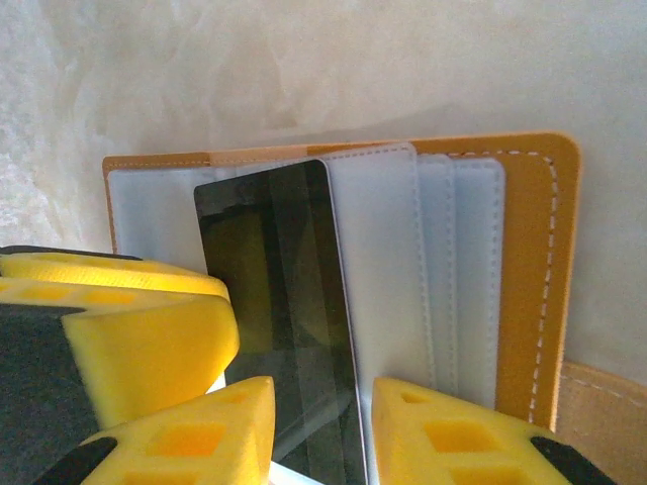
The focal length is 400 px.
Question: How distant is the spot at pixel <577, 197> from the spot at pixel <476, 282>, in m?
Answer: 0.023 m

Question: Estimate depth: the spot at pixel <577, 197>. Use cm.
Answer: 6.8 cm

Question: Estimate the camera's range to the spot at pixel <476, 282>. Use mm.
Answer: 76 mm

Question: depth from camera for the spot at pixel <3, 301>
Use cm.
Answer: 7.4 cm

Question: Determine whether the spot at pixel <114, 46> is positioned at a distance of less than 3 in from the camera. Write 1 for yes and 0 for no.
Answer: 0

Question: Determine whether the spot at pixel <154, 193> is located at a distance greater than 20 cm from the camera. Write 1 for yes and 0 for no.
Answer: 0

